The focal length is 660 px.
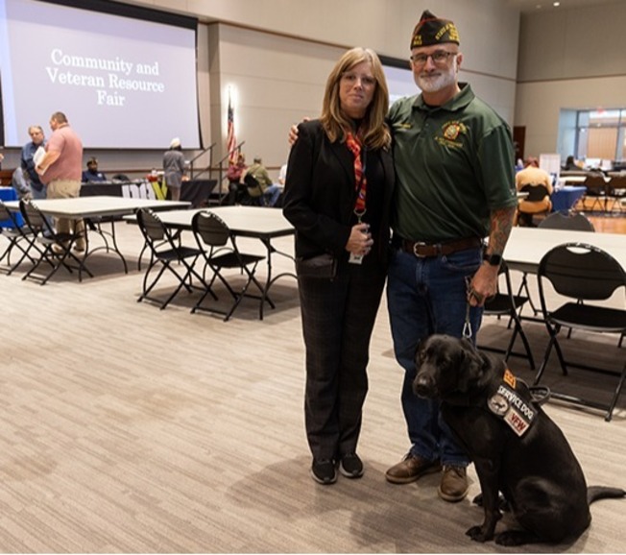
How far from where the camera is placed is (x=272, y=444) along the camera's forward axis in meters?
3.02

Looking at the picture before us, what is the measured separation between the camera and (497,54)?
20.7m

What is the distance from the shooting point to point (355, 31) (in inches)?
618

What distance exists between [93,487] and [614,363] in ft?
10.3

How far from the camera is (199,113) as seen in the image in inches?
525

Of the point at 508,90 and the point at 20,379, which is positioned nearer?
the point at 20,379

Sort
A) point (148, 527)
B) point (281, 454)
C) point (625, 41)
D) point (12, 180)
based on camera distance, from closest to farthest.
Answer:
point (148, 527)
point (281, 454)
point (12, 180)
point (625, 41)

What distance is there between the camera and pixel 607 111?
21750 mm

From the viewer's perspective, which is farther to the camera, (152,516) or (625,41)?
(625,41)

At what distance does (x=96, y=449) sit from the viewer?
2.97 metres

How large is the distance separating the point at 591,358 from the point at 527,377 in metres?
0.64

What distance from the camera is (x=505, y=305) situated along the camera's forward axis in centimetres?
385

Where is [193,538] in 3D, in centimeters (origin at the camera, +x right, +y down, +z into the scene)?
(-41, 90, 229)

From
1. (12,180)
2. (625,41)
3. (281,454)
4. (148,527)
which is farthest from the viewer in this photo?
(625,41)

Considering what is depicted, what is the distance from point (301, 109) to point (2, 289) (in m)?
9.86

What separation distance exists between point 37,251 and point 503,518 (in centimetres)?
665

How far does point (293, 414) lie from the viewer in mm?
3363

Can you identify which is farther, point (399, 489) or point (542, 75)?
point (542, 75)

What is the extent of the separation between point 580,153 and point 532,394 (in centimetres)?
2290

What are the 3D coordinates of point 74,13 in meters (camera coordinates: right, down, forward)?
(-3.96, -4.38, 11.03)

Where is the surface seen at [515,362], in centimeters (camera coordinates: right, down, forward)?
(125, 53, 412)

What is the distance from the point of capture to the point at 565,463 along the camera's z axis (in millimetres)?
2109

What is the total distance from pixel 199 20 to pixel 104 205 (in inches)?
296
